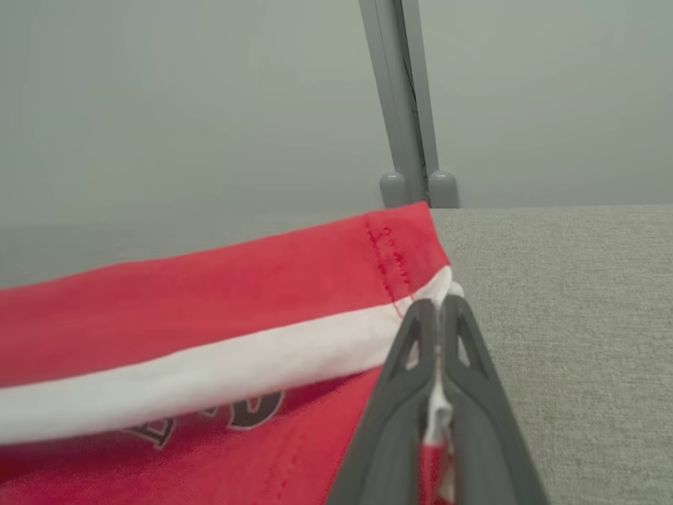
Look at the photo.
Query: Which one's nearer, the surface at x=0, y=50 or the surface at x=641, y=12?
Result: surface at x=641, y=12
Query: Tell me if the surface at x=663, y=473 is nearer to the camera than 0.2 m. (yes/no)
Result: yes
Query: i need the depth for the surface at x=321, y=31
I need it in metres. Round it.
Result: 0.55
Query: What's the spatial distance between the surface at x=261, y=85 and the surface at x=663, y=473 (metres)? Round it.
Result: 0.61
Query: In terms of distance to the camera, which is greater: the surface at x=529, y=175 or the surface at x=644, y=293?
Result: surface at x=529, y=175
